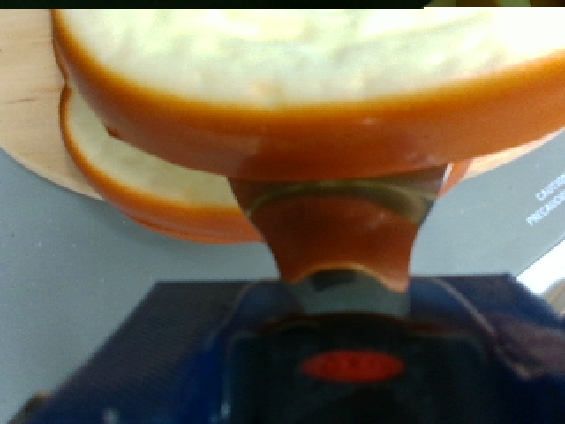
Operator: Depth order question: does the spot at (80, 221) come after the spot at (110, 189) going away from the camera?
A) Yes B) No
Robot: A)
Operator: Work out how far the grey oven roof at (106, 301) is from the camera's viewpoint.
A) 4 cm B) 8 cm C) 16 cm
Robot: C)
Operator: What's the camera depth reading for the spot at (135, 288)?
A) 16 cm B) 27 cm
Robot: A)
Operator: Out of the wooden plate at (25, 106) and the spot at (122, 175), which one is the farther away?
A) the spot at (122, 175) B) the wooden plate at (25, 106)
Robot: B)
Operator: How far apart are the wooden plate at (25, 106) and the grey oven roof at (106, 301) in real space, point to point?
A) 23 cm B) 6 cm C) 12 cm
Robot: B)
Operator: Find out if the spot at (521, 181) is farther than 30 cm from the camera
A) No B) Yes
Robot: A)
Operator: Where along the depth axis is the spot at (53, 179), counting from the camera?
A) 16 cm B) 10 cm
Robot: A)
